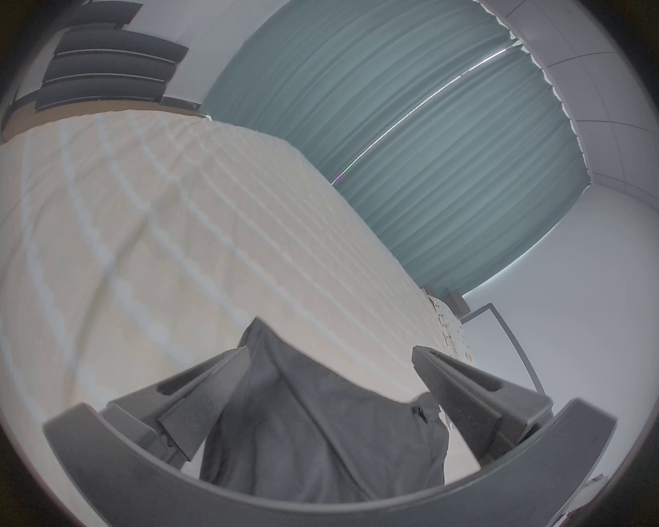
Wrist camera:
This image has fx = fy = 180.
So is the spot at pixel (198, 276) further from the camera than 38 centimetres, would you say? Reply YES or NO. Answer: NO
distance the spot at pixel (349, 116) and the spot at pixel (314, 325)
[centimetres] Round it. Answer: 150 centimetres
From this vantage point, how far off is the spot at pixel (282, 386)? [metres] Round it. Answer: 0.17 metres
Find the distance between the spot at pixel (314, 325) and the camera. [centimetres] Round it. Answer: 28 centimetres
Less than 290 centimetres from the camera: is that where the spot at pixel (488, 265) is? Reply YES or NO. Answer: YES
